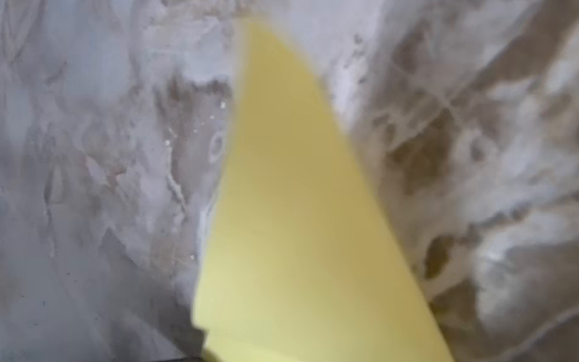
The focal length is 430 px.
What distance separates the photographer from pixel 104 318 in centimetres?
17.9

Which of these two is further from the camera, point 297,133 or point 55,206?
point 55,206

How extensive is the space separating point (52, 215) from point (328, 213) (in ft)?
0.46

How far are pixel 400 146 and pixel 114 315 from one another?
0.13 metres

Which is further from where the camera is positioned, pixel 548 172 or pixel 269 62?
pixel 269 62

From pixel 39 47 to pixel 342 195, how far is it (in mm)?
138

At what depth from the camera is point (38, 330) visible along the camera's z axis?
22.3 cm

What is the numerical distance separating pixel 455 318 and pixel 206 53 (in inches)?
3.40

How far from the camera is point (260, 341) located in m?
0.12

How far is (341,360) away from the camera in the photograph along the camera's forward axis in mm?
102

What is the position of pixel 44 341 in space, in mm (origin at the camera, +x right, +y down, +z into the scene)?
(-105, 67, 221)

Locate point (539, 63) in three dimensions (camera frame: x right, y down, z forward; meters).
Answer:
(0.041, -0.018, 0.063)

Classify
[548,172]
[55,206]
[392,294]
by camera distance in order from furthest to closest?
[55,206]
[392,294]
[548,172]

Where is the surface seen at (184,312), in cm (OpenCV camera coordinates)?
(-3.1, 3.8, 14.3)

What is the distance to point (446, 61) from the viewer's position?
0.243ft

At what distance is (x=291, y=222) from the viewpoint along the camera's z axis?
0.11 metres

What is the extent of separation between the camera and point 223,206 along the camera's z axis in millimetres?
123

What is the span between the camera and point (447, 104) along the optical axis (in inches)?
2.96

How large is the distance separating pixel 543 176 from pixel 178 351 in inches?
4.92

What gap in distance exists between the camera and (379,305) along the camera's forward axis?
0.09 meters

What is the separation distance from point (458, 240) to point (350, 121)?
0.106ft

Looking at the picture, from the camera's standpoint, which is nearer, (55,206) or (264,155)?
(264,155)

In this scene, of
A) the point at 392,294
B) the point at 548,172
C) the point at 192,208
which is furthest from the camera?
the point at 192,208
